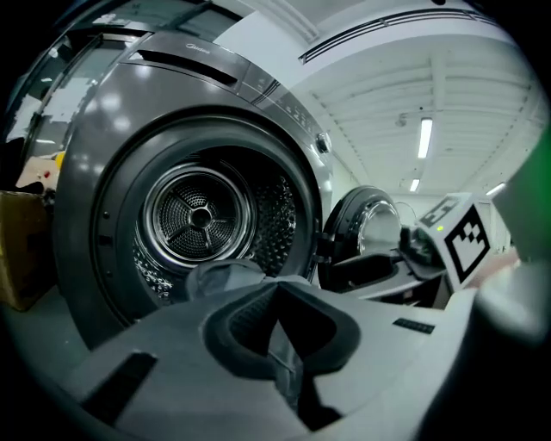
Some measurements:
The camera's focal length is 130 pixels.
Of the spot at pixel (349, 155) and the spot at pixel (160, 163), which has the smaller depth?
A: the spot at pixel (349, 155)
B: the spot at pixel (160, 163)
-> B
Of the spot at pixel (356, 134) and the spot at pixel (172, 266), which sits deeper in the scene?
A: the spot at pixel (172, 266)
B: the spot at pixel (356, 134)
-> B
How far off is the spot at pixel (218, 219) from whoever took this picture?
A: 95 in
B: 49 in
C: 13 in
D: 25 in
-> D
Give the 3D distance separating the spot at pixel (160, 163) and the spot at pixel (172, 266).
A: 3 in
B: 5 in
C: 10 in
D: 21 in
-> D
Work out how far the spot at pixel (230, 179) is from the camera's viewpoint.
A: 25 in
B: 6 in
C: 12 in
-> A
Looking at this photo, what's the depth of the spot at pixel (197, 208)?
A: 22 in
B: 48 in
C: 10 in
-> A
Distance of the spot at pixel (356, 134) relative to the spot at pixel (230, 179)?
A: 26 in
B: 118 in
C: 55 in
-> B
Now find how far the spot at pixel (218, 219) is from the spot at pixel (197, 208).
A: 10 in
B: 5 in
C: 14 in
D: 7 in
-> B
